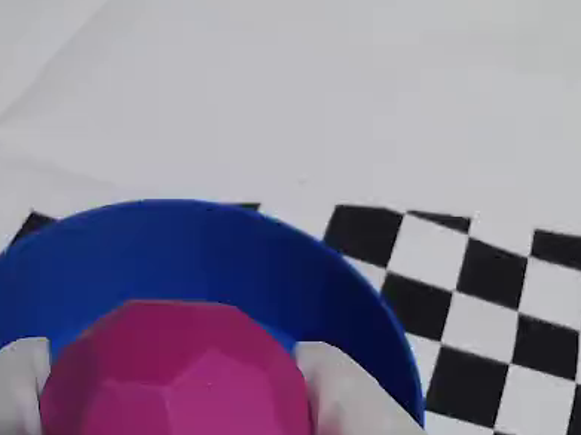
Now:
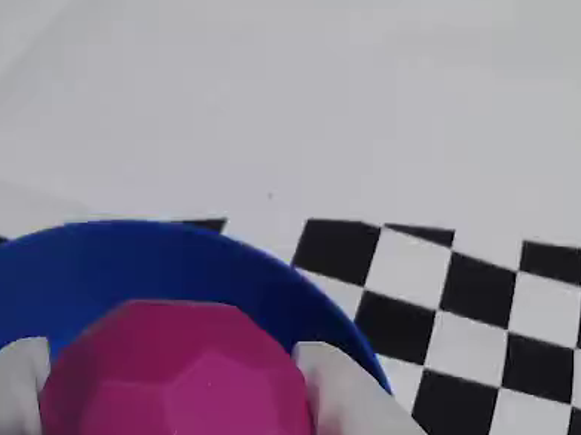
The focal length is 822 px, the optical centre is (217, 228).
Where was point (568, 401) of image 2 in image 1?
[573, 378]
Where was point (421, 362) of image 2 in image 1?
[438, 339]
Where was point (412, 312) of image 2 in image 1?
[430, 293]
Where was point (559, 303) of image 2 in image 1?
[566, 288]
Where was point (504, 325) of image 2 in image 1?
[515, 307]
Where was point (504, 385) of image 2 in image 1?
[514, 362]
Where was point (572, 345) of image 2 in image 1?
[578, 327]
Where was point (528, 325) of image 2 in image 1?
[537, 308]
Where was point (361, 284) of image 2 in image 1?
[384, 266]
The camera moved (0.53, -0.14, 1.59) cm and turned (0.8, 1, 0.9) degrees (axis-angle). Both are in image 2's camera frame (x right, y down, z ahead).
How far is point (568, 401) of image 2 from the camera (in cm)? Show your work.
Match in image 1: (573, 378)
Lens distortion: too large to triangulate
Depth by eye ~ 18.1 cm
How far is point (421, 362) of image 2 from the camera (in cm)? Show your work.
Match in image 1: (438, 339)
Lens distortion: too large to triangulate
Depth by eye ~ 19.0 cm
